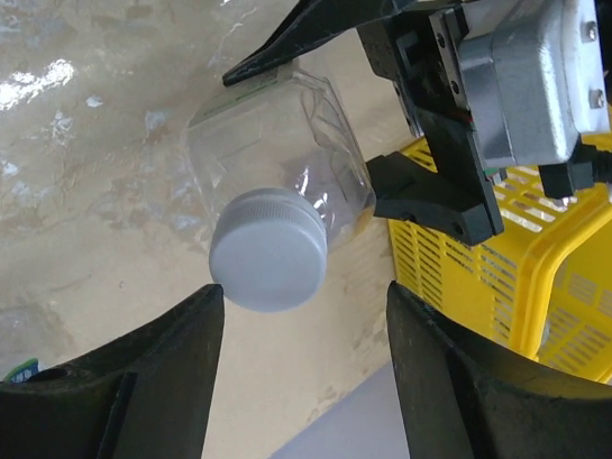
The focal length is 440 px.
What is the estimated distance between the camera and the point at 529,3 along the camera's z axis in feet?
0.433

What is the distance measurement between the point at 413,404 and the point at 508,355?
0.032 meters

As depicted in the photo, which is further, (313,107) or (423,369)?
(313,107)

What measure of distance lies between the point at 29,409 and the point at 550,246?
35.4 centimetres

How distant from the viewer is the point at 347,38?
16.75 inches

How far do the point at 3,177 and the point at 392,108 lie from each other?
0.376 metres

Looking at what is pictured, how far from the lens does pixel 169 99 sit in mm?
360

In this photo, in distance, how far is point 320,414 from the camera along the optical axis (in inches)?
28.39

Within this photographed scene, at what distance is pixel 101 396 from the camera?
63 mm

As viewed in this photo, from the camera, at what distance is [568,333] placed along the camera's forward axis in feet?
2.329

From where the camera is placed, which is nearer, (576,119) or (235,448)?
(576,119)

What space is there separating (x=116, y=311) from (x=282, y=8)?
31.5 centimetres

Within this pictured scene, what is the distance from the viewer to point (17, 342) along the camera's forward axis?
382 mm

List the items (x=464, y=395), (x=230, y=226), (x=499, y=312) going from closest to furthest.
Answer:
(x=464, y=395), (x=230, y=226), (x=499, y=312)

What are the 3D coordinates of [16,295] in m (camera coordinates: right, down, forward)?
(-0.241, 0.055, 0.363)

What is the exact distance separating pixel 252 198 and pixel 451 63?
101 mm

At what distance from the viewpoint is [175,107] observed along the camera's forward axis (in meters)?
0.366

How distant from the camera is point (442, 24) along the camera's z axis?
0.174 meters

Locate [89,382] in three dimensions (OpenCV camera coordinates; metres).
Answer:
(-0.034, 0.024, 0.069)

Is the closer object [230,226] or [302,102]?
[230,226]

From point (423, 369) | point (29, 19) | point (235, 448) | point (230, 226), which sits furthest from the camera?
point (235, 448)

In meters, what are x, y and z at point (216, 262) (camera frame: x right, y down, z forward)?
(-0.030, 0.011, 0.148)
